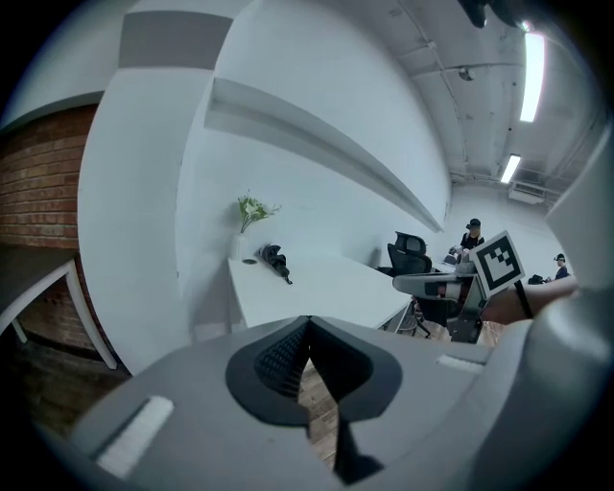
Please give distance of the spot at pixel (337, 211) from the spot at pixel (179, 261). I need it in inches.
34.6 inches
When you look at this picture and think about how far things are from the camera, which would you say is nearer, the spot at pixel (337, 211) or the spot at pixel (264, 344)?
the spot at pixel (264, 344)
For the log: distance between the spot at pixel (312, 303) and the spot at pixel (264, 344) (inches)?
14.4 inches
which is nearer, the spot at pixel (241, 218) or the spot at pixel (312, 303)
the spot at pixel (312, 303)
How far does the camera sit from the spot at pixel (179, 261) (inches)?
16.2 inches
